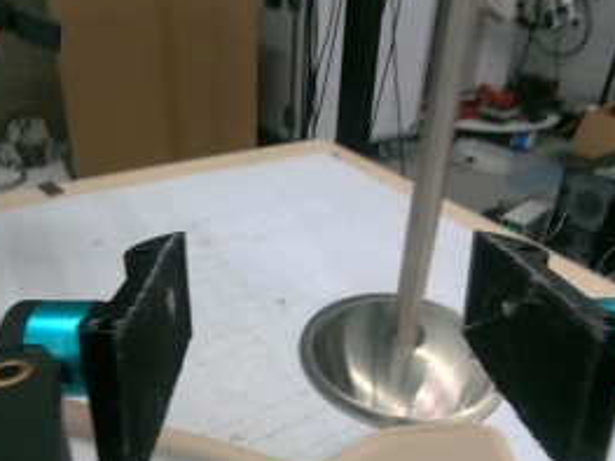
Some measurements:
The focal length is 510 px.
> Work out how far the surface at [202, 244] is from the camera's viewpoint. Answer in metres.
0.510 metres
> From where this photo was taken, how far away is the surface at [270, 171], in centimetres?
69.5 centimetres
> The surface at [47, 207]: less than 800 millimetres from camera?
yes
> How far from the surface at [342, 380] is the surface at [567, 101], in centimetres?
338.0 centimetres
